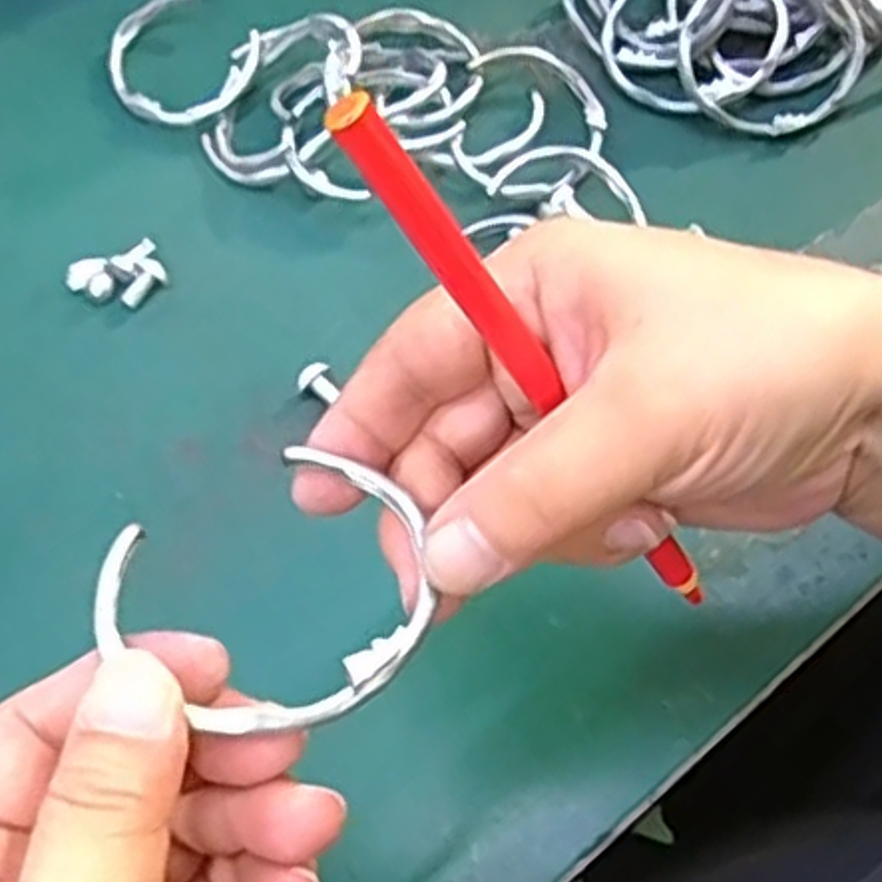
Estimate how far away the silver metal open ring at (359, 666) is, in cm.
22.2
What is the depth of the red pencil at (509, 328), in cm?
23.7
